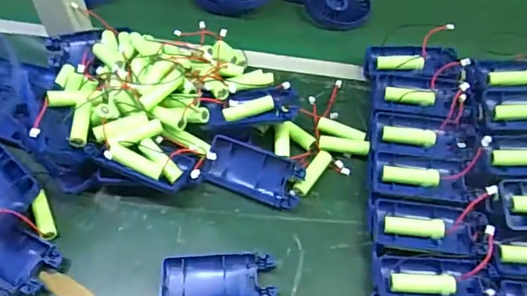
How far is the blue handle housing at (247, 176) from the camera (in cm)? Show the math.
Edge pixels: (204, 166), (298, 201)
Real size ≈ 9.5 cm
Apparent size = √((298 − 204)² + (201 − 166)²) = 100 px
Focal length ≈ 480 px
Depth = focal length × real size / apparent size = 480 × 9.5 / 100 = 45.6 cm
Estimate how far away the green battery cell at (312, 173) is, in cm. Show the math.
Edge pixels: (328, 152), (298, 192)
Real size ≈ 4.8 cm
Apparent size = √((328 − 298)² + (192 − 152)²) = 50 px
Depth = focal length × real size / apparent size = 480 × 4.8 / 50 = 46.1 cm
